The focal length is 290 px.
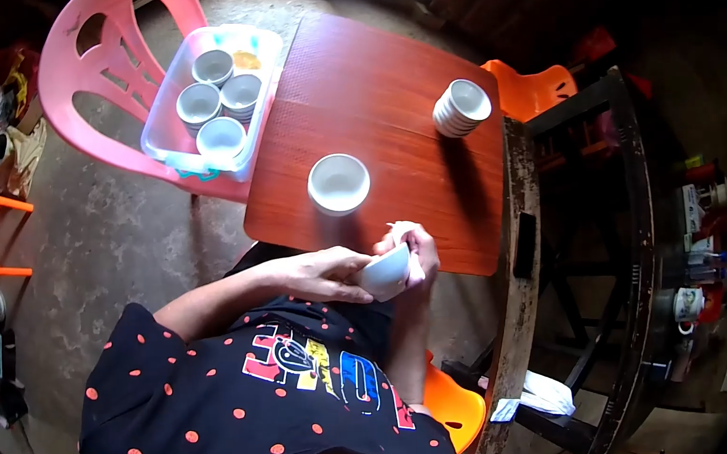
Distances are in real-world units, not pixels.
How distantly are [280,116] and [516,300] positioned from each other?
748mm

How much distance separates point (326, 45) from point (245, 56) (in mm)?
201

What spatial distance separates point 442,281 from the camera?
4.318ft

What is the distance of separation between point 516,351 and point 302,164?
0.76 meters

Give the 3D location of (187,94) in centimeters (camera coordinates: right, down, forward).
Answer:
(-37.3, -28.0, 49.1)

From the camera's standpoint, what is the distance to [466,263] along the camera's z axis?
2.108ft

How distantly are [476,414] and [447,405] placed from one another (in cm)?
9.7

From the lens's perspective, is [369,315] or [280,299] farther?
[369,315]

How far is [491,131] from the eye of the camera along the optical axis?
699 mm

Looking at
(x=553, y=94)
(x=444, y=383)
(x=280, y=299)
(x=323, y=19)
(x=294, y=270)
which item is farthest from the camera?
(x=553, y=94)

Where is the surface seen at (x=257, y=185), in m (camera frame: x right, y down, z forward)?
(-0.204, -0.078, 0.531)

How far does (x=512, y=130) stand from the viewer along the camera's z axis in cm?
77.0

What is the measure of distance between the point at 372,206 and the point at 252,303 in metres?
0.33

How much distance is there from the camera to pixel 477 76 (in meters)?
0.67

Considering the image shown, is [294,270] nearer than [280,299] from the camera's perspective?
Yes

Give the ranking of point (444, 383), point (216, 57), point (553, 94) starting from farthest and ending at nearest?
point (553, 94) > point (444, 383) > point (216, 57)

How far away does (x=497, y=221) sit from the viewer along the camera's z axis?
674mm

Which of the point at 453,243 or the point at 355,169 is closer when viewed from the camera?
the point at 355,169

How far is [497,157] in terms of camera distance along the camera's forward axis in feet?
2.28

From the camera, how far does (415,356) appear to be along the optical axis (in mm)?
403

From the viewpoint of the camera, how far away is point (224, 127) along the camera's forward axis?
20.91 inches

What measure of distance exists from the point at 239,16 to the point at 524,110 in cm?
144.6

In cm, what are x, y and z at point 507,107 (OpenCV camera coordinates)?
(65.0, -51.4, 109.8)
